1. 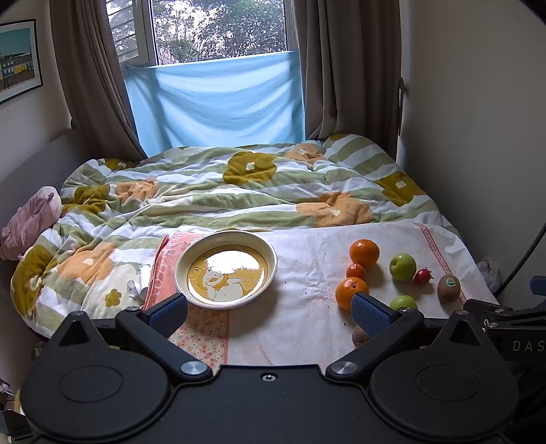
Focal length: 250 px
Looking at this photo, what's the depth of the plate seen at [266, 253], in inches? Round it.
Roughly 20 in.
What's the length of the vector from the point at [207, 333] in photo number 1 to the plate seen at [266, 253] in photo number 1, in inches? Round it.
Roughly 8 in.
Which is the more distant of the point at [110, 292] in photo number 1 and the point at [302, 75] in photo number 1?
The point at [302, 75] in photo number 1.
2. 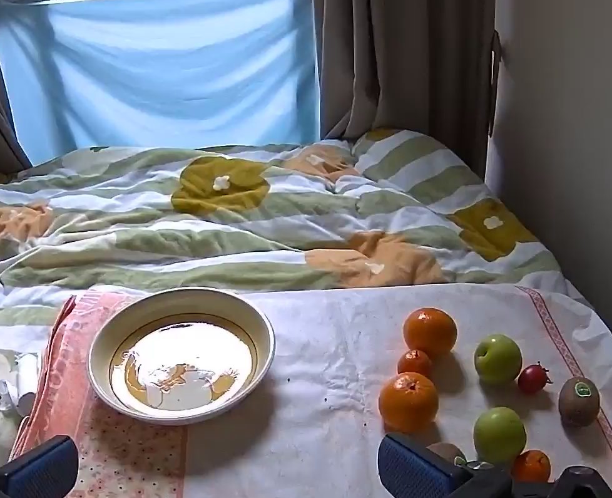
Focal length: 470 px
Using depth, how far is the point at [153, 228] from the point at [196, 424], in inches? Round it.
Roughly 28 in.
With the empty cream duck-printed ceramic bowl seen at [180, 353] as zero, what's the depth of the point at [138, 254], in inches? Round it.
Roughly 19 in.
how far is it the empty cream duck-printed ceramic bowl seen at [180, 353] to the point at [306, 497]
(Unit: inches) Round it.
Roughly 8 in.
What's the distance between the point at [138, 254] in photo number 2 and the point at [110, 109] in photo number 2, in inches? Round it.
Roughly 34 in.
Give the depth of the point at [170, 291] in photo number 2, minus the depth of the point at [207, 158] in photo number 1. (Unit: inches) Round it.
-29 in.
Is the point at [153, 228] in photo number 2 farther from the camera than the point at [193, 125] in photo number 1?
No.
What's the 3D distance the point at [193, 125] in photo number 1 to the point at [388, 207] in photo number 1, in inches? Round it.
Roughly 52 in.
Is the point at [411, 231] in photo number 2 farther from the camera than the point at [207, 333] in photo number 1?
Yes.
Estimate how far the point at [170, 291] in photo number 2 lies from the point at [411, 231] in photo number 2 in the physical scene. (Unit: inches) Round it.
Roughly 26 in.
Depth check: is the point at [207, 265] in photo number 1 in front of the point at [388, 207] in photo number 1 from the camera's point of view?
Yes.
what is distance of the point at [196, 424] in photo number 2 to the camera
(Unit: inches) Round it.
Roughly 16 in.
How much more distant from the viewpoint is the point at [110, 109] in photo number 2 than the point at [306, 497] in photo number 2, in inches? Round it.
Roughly 48 in.
